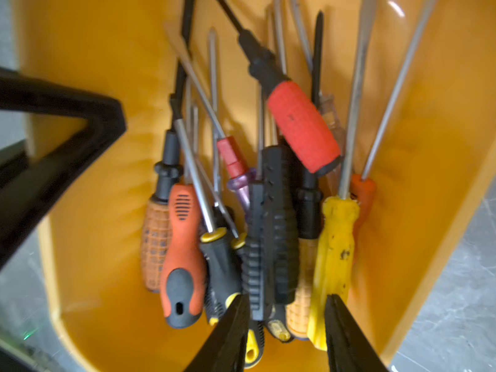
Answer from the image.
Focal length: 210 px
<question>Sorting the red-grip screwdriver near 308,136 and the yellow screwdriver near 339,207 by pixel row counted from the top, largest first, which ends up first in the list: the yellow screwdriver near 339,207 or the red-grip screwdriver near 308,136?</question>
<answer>The yellow screwdriver</answer>
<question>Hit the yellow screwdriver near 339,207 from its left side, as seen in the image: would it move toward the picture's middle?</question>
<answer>No</answer>
